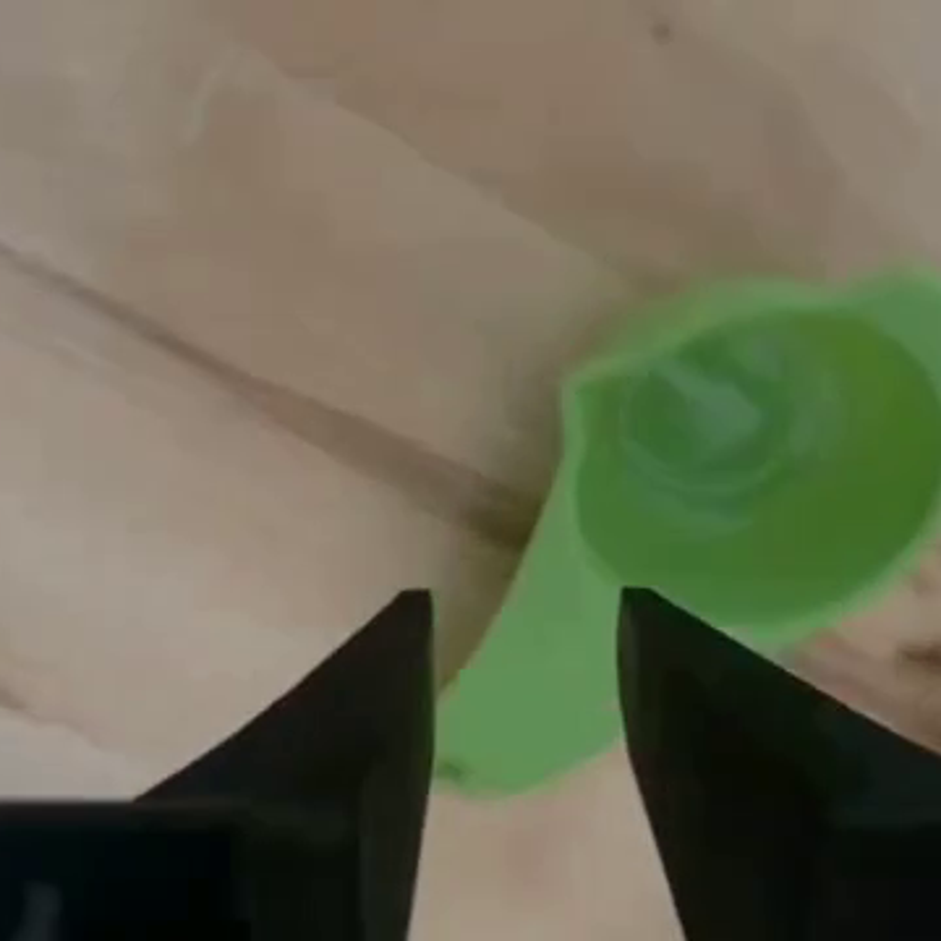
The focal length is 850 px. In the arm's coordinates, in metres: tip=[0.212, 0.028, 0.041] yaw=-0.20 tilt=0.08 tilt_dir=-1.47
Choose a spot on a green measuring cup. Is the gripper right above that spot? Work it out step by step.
Green measuring cup: pixel (748, 471)
Going straight down, the gripper lands at: (499, 450)
Offset right in the image: about 0.045 m
Offset up in the image: about -0.002 m
Image right, in the arm's axes = (cos(yaw), sin(yaw)) = (cos(-0.20), sin(-0.20)) = (0.980, -0.199)
Image up, in the arm's axes = (-sin(yaw), cos(yaw)) = (0.199, 0.980)
Move = offset right * image right + offset up * image up = 0.045 * (0.980, -0.199) + (-0.002) * (0.199, 0.980) = (0.044, -0.011) m
New position = tip + move = (0.212, 0.028) + (0.044, -0.011) = (0.256, 0.017) m
Distance to move = sqrt(0.044^2 + (-0.011)^2) = 0.045 m
Lined up (within 0.02 m)? 0.045 >= 0.02, so no
